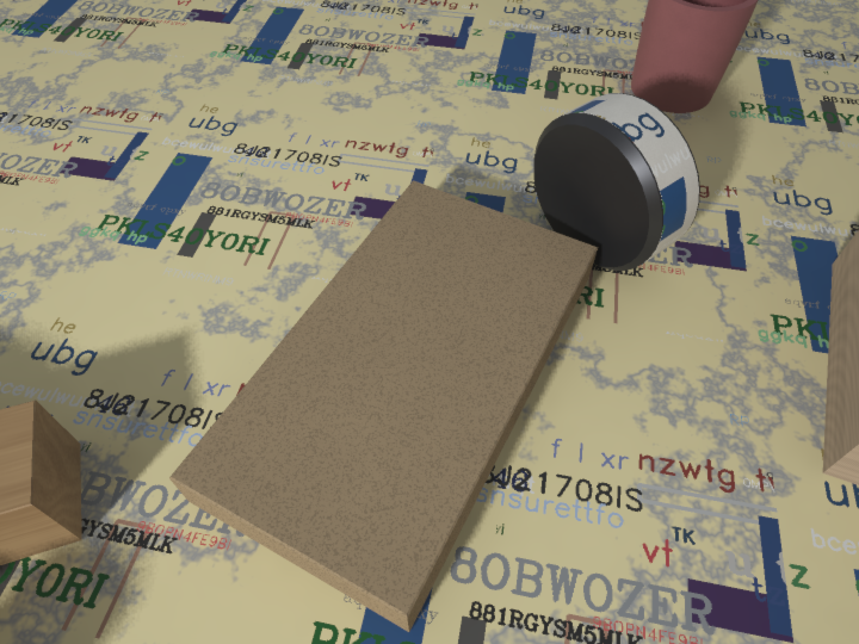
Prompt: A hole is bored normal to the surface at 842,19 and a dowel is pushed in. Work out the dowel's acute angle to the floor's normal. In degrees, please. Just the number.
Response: 0

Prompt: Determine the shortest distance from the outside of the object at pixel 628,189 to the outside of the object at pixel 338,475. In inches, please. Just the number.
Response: 0.2

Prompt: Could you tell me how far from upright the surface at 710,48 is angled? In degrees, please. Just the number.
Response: 2

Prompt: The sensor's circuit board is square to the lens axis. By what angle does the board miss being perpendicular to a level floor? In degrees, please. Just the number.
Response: 54

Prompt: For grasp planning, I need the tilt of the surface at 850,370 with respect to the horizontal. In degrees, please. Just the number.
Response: 90

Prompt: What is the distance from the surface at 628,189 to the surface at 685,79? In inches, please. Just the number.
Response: 6.6

